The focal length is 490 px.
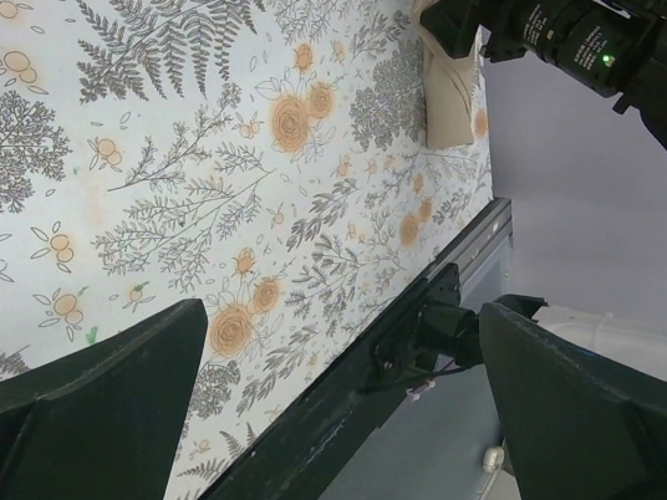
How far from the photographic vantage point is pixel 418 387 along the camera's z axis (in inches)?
25.35

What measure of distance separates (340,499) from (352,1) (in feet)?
1.678

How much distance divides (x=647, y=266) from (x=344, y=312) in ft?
1.598

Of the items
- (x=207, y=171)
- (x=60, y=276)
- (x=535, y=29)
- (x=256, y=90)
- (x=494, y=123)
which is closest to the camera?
(x=60, y=276)

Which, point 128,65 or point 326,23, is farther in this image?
point 326,23

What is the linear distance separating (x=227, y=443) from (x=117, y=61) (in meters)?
0.292

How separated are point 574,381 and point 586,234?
72.5cm

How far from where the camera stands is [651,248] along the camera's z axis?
673 mm

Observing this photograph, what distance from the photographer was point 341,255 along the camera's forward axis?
0.475m

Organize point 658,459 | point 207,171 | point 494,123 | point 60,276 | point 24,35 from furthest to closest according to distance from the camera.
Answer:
point 494,123, point 207,171, point 60,276, point 24,35, point 658,459

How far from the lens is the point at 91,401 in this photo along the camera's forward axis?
0.084m

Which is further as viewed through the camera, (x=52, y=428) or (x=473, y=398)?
(x=473, y=398)

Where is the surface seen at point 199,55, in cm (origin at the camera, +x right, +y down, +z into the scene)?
(-8.9, -13.0, 32.6)

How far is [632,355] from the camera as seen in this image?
0.432 metres

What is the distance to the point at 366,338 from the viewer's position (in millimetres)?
527

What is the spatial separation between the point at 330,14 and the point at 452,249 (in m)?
0.353

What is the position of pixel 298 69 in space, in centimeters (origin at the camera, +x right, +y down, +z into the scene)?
(-2.8, -14.7, 39.6)

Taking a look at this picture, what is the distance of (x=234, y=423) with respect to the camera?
1.312 feet

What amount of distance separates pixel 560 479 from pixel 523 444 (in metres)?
0.019

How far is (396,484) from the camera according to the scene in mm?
643

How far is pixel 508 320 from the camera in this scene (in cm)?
12.2

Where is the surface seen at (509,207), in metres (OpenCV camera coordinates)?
(0.285, -0.069, 0.780)

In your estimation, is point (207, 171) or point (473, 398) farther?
point (473, 398)
